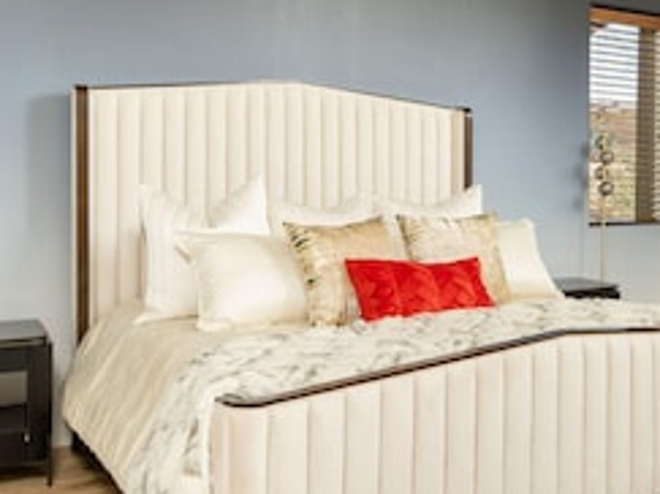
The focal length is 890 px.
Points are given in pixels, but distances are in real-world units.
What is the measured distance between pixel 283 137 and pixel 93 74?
0.86 m

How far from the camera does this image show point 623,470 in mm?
2679

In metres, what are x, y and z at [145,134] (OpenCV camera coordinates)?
(-0.78, -0.50, 4.00)

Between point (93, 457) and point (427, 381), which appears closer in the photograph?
point (427, 381)

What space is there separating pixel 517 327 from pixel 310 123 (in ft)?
6.52

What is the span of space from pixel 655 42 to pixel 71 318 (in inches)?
153

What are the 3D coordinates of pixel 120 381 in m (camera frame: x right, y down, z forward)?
(-0.69, 0.45, 3.27)

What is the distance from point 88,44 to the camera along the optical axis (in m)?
4.02

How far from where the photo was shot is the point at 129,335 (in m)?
3.42

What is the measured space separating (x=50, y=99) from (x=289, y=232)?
1.28 metres

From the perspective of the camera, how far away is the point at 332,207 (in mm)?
4166

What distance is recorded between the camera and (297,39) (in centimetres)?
444

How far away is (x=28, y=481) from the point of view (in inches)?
146

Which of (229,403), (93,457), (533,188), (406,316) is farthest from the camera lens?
(533,188)

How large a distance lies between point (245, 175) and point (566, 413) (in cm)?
212

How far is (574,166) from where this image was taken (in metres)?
5.24

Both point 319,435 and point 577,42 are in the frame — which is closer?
point 319,435

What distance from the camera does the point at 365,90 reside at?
462 centimetres

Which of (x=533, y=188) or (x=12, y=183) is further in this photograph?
(x=533, y=188)

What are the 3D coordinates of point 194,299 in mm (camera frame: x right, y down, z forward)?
(-498, 193, 3559)

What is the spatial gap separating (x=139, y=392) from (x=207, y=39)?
1870 millimetres

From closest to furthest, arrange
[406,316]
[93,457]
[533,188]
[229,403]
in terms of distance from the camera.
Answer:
[229,403], [406,316], [93,457], [533,188]

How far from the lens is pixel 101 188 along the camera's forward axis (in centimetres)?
393
